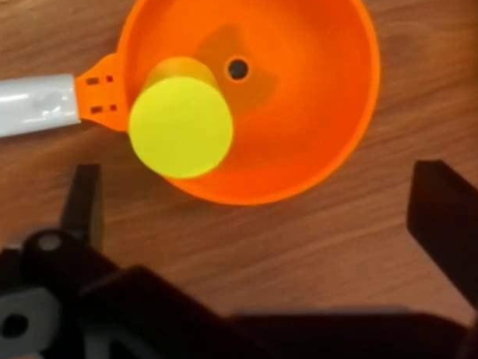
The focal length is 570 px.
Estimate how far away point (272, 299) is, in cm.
24.1
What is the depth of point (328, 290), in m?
0.242
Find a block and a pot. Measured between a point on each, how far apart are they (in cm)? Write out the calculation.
Block: at (182, 128), depth ≈ 15.7 cm
Pot: at (304, 74), depth ≈ 21.4 cm
Gap across the image ≈ 5.2 cm
Depth gap = 21.4 - 15.7 = 5.7 cm
Distance = √(gap across the image² + depth gap²) = √(5.2² + 5.7²) = 7.7 cm
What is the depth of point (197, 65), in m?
0.199
